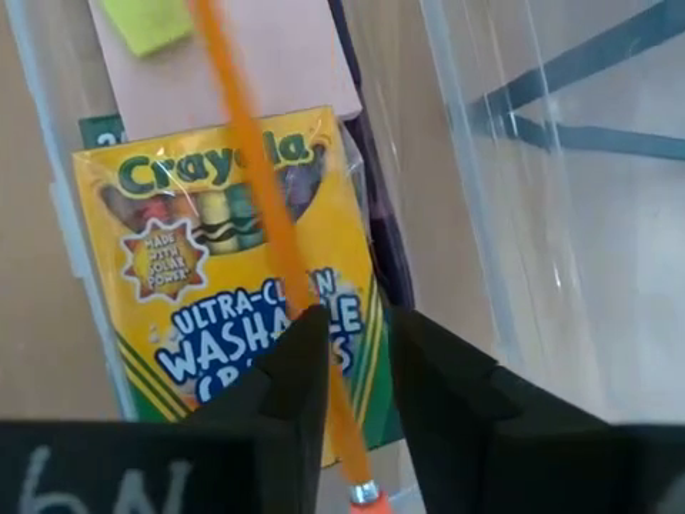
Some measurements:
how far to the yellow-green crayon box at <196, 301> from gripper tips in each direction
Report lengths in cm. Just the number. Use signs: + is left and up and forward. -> 3.8, 0.3, 1.1
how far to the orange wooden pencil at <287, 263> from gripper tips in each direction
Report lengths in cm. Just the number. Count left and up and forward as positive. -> 1.5, 1.0, 2.2
